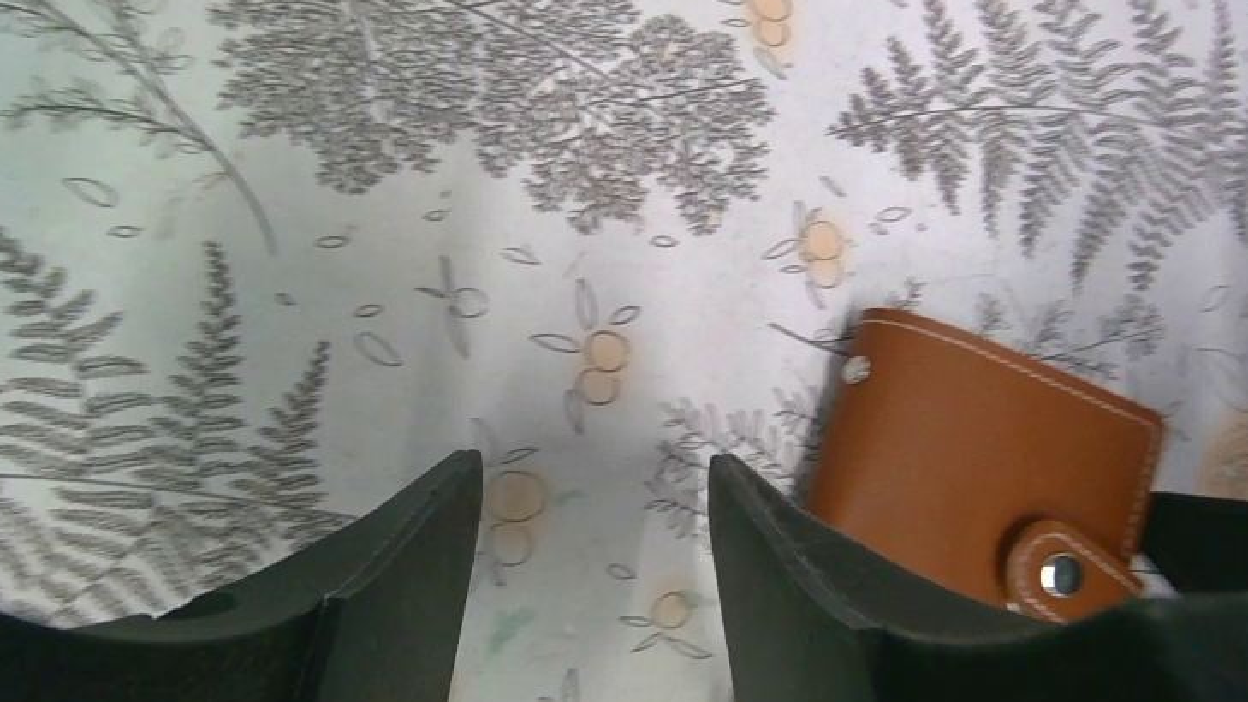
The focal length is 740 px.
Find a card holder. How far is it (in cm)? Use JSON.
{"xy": [973, 456], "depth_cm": 16.1}
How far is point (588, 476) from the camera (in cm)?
15.8
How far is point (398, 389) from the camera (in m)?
0.15
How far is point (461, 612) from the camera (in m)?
0.14
